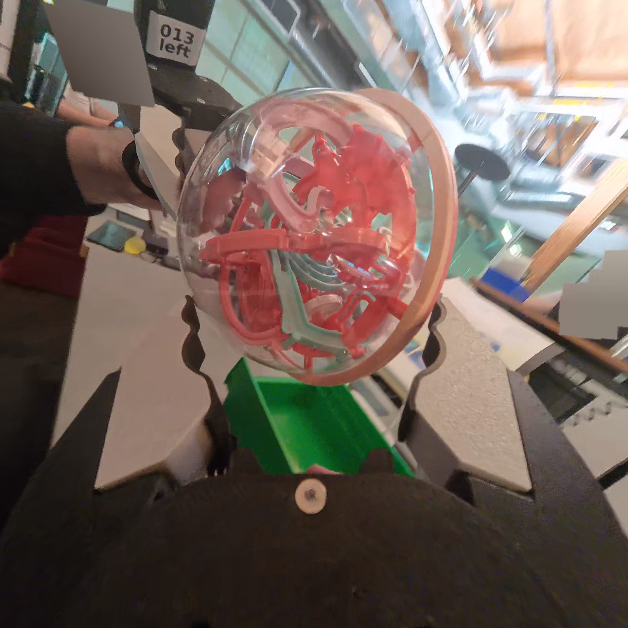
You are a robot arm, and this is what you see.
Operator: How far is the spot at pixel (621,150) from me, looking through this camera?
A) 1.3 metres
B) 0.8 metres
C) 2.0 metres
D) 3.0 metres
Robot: C
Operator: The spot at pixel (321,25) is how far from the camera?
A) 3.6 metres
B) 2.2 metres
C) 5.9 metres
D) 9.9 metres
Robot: A
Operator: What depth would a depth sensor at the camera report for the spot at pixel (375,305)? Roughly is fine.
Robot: 0.1 metres
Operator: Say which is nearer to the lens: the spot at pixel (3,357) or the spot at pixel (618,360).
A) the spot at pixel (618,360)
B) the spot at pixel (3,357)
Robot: B
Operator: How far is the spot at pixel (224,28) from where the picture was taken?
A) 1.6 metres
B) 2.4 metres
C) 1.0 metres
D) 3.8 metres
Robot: D
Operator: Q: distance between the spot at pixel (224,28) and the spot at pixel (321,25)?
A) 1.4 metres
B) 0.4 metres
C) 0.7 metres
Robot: A
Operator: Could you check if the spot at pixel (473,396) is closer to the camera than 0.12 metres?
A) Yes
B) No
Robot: A
